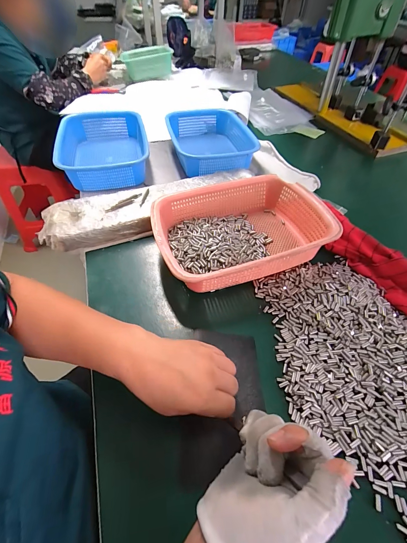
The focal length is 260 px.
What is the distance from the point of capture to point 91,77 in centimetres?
101.5

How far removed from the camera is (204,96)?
3.564 ft

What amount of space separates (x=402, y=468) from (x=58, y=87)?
129.6 centimetres

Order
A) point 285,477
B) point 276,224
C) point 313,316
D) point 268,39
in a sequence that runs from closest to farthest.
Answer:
point 285,477 < point 313,316 < point 276,224 < point 268,39

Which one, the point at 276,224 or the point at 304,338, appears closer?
the point at 304,338

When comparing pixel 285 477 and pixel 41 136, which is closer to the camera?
pixel 285 477

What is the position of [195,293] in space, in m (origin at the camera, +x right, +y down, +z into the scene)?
(-0.014, 0.037, 0.427)

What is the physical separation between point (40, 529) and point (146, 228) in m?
0.419

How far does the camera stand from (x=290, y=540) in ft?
0.511

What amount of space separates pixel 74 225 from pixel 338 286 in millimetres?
467

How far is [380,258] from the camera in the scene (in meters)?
0.436

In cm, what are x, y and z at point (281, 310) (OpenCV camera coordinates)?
(12.2, 6.1, 40.3)

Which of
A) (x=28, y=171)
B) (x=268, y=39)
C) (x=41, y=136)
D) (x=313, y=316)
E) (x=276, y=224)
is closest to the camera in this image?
(x=313, y=316)

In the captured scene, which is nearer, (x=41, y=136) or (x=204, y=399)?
(x=204, y=399)

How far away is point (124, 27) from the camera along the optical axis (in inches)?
54.32

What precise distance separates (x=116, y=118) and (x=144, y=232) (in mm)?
420

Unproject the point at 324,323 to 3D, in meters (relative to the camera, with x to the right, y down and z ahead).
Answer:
(0.180, 0.077, 0.380)

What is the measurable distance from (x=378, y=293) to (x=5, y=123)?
1.383m

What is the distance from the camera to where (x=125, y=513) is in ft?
0.860

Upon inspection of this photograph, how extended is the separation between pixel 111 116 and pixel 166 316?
0.617 metres

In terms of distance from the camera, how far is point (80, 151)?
0.719 metres

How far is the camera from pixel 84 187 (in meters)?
0.584

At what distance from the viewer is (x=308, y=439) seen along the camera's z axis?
0.196 metres
